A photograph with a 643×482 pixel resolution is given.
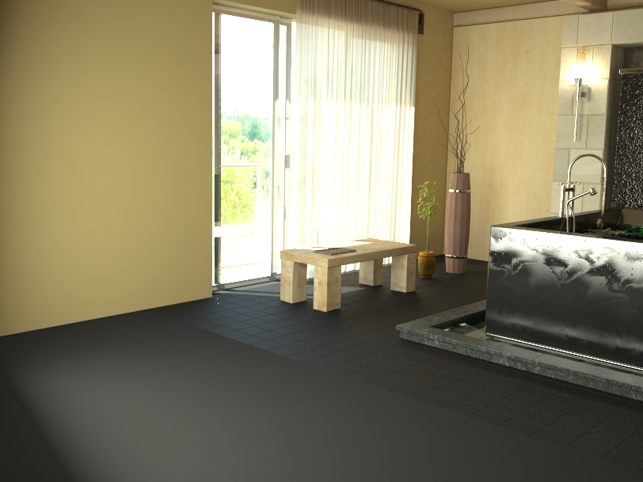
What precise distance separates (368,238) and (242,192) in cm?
120

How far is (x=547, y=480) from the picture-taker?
271 centimetres

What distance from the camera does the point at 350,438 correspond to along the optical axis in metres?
3.04

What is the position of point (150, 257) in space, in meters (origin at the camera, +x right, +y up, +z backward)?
(-1.26, -0.12, -5.15)

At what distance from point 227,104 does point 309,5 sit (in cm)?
115

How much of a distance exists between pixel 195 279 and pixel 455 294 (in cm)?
216

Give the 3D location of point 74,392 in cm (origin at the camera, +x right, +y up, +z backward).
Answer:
(-123, -75, -350)

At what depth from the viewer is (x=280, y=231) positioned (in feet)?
20.9

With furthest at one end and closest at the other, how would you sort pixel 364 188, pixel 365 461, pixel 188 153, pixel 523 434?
pixel 364 188
pixel 188 153
pixel 523 434
pixel 365 461

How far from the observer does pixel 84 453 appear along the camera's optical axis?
9.30ft

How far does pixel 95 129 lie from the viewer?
186 inches

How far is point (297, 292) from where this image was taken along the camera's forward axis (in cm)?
549

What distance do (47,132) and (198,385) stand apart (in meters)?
2.01

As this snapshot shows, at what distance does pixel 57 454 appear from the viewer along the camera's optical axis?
2815mm

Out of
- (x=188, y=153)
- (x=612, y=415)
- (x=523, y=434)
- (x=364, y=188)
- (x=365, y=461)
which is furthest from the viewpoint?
(x=364, y=188)

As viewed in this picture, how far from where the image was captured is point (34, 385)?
3.57 m

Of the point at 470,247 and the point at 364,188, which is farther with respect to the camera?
the point at 470,247

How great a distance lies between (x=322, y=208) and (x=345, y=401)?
3.12 meters

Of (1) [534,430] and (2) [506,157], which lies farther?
(2) [506,157]

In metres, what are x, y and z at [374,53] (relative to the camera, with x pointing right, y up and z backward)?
(0.50, 1.78, -6.66)

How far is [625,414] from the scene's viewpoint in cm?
339

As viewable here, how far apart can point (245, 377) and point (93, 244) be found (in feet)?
5.59

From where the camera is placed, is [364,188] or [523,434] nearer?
[523,434]
